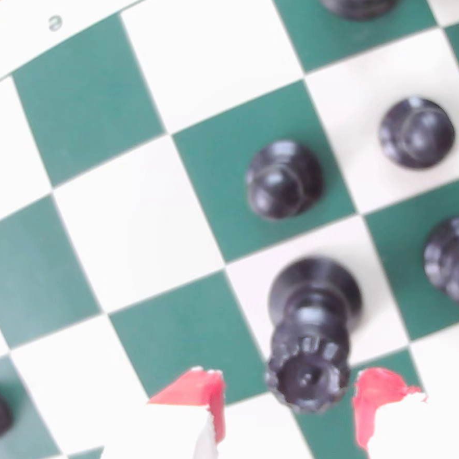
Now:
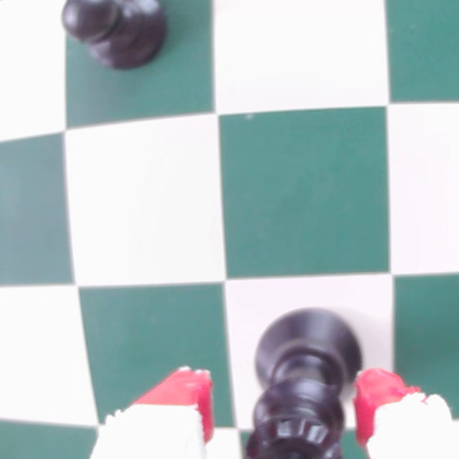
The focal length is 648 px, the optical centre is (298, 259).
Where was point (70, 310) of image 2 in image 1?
out of view
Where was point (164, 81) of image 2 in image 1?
[25, 440]
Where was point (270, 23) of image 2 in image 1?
[65, 391]
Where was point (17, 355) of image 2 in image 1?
out of view
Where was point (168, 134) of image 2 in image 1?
out of view
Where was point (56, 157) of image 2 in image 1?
out of view
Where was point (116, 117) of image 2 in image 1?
out of view
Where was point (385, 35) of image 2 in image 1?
[139, 381]
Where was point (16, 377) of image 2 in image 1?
out of view
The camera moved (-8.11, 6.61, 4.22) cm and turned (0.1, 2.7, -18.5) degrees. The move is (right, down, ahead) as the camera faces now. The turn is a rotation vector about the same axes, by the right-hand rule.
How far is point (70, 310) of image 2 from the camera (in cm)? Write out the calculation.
Same point in image 1: out of view, so can't triangulate
Depth ~ 15.0 cm
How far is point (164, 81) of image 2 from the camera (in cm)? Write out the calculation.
Same point in image 1: (25, 440)
Lens distortion: too large to triangulate
Depth ~ 13.7 cm
